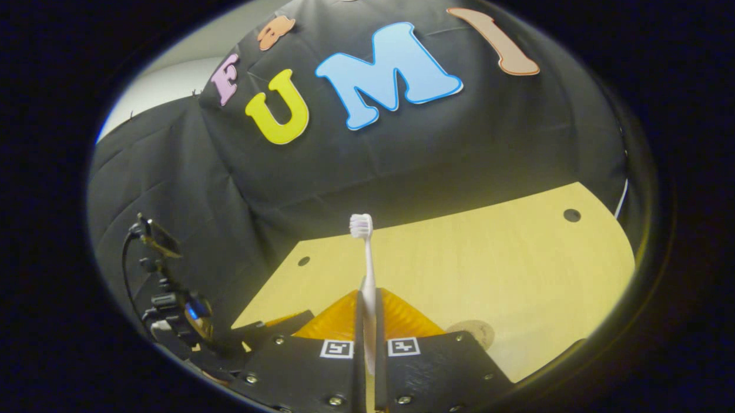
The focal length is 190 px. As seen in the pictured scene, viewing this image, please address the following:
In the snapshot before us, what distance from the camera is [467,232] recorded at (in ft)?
1.430

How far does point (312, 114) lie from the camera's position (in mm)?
563

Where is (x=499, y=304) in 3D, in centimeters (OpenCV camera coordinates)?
(22.2, 18.3, 21.8)

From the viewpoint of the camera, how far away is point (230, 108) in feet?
2.104

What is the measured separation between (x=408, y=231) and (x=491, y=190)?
29.0 cm

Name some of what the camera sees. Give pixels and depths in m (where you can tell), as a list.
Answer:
- toothbrush [367, 264]
- desktop [490, 258]: 0.323 m
- round coaster [477, 332]: 0.186 m

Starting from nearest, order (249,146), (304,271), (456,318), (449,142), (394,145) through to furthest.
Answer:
(456,318), (449,142), (394,145), (304,271), (249,146)

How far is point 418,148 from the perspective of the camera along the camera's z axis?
19.30 inches

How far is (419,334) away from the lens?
7.2cm

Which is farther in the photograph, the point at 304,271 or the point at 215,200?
the point at 215,200

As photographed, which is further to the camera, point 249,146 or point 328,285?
point 249,146

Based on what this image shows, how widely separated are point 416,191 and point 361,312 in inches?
20.06

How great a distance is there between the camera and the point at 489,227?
0.407 metres

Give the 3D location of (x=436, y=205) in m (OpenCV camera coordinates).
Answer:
(0.215, -0.003, 0.564)

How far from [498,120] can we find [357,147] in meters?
0.428

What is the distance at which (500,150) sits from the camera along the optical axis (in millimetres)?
387

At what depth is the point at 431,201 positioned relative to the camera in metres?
0.563

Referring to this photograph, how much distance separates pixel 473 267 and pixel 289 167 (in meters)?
0.729
